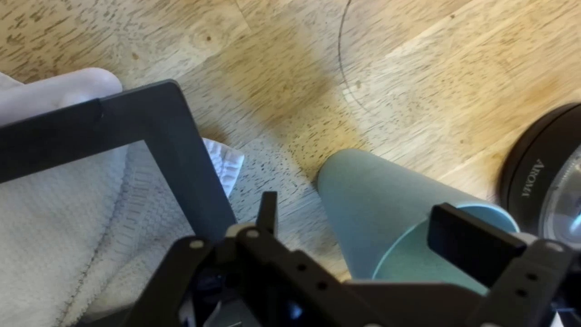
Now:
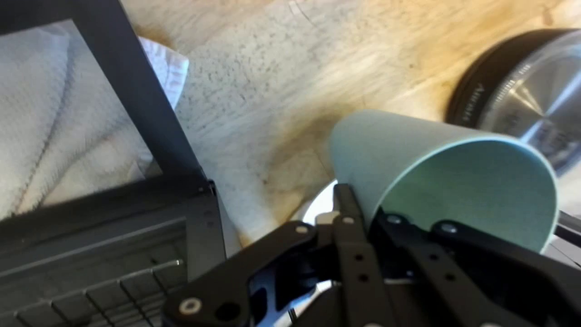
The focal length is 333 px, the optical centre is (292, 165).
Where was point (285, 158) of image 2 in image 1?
[336, 241]
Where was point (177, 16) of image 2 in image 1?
[233, 113]
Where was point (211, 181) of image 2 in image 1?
hidden
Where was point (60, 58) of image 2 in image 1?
[118, 167]
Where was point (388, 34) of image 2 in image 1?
[439, 114]
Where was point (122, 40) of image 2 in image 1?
[192, 154]
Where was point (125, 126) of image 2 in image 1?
[177, 226]
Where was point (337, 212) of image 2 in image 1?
on the gripper
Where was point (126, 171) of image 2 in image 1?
hidden
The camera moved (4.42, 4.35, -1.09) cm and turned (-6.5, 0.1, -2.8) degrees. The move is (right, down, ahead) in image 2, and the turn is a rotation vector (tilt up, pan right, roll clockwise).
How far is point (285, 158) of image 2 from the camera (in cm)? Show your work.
Match in image 1: (336, 241)
Lens distortion: small
Corrected for the turn = (336, 241) rotated by (6.5, -0.1, 2.8) degrees = (332, 204)
Disparity in x = 332 − 285 = 47 px
Pixels from centre = 332 − 292 = 40 px
Depth = (focal length × move right − pixels from centre × move ahead) / disparity = (333 × 4.42 − 40 × (-1.09)) / 47 = (1471.86 − (-43.6)) / 47 = 1515.46 / 47 = 32.2 cm
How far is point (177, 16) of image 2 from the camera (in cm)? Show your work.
Match in image 1: (233, 113)
Lens distortion: small
Corrected for the turn = (233, 113) rotated by (6.5, -0.1, 2.8) degrees = (235, 70)
Disparity in x = 235 − 177 = 58 px
Pixels from centre = 235 − 292 = -57 px
Depth = (focal length × move right − pixels from centre × move ahead) / disparity = (333 × 4.42 − (-57) × (-1.09)) / 58 = (1471.86 − 62.13) / 58 = 1409.73 / 58 = 24.3 cm
